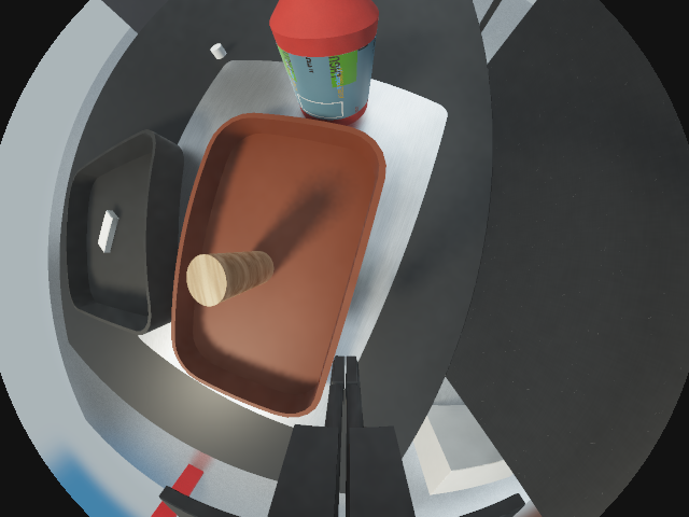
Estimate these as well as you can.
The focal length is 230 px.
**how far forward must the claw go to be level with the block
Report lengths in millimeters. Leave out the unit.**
49

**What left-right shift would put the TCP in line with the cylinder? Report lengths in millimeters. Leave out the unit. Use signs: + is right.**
-64

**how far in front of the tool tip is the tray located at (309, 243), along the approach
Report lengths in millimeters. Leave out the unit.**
61

